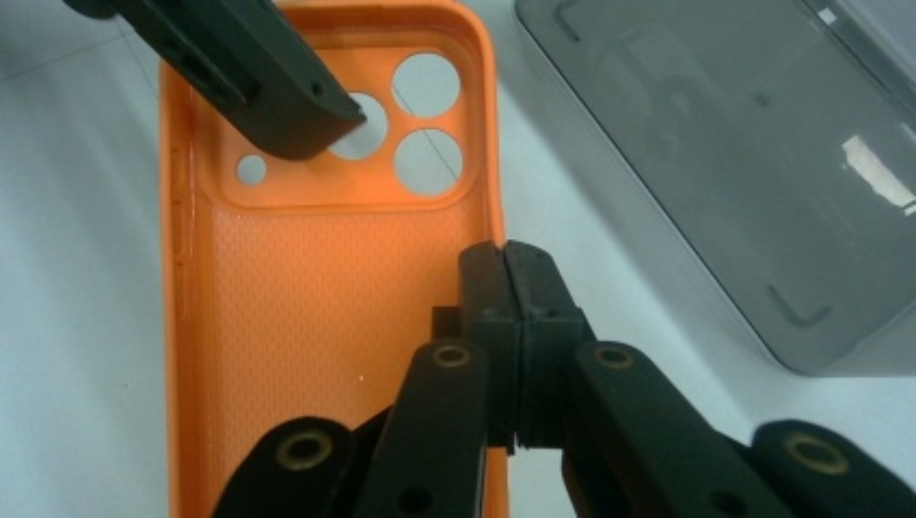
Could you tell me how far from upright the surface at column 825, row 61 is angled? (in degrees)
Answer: 89
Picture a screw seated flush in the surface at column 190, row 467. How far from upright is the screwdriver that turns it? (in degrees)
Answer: 71
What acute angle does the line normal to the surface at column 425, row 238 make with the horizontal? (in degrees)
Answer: 75
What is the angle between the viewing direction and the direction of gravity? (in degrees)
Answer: 17
